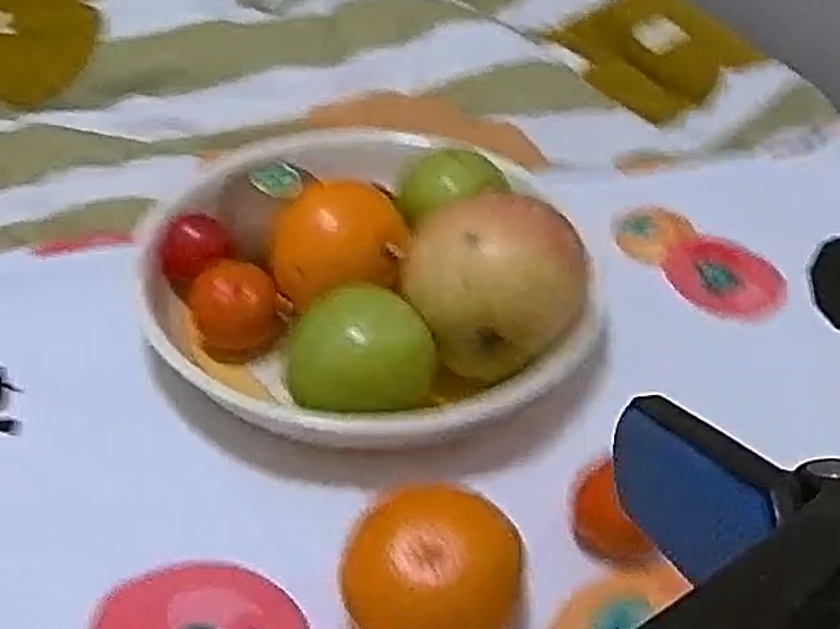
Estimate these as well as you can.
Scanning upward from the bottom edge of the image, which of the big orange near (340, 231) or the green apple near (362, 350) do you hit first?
The green apple
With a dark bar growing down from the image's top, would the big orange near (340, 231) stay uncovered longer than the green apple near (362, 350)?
No
